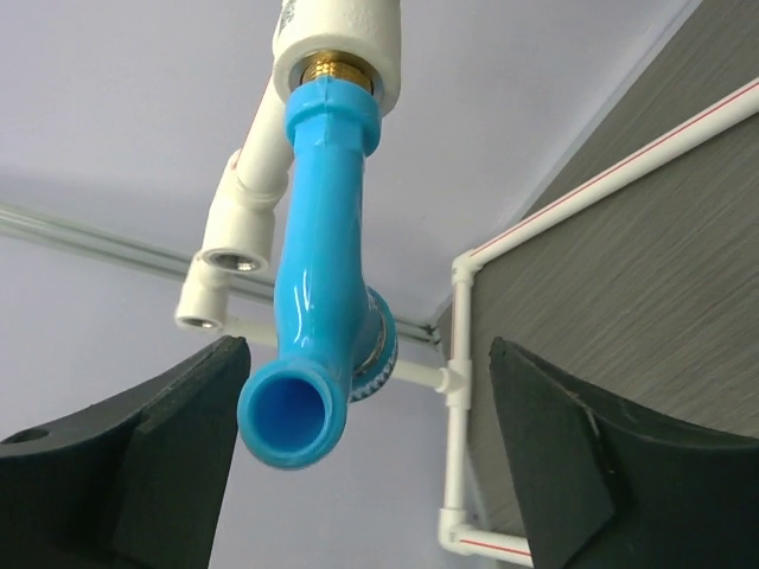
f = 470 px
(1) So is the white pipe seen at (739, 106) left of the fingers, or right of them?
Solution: Right.
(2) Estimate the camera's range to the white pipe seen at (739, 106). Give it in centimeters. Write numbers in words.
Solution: Thirty-nine centimetres.
